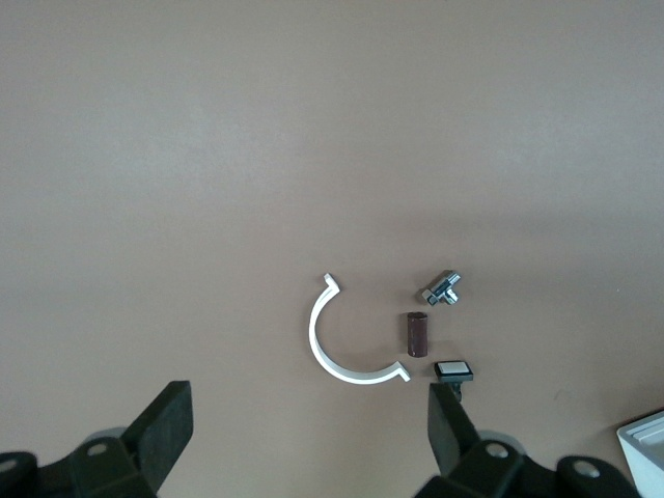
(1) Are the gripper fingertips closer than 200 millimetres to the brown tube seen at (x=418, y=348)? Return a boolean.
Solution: false
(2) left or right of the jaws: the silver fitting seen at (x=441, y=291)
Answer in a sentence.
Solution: Relative to the gripper, the silver fitting seen at (x=441, y=291) is on the right.
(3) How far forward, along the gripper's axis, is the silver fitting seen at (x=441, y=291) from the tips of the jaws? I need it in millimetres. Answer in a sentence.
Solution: Along the tool axis, the silver fitting seen at (x=441, y=291) sits beyond the tool tip by 410 millimetres.
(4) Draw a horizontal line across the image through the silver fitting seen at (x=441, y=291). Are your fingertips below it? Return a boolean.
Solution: True.
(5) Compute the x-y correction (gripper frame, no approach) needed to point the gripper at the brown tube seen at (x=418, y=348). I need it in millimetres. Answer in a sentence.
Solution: Aligning the claw with the brown tube seen at (x=418, y=348) in the end effector's frame takes 130 millimetres to the right and 111 millimetres down.
